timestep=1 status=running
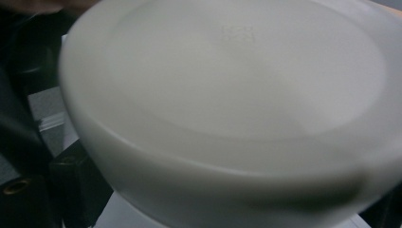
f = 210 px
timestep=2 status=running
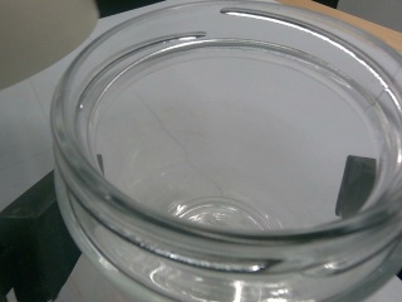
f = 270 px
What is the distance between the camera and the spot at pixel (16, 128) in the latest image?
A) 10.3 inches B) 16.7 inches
A) 10.3 inches
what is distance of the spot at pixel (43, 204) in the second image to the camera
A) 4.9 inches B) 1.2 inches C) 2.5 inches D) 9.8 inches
C) 2.5 inches
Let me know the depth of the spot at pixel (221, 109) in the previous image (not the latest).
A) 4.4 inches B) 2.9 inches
B) 2.9 inches
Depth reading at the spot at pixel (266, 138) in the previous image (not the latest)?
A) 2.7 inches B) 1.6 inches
A) 2.7 inches
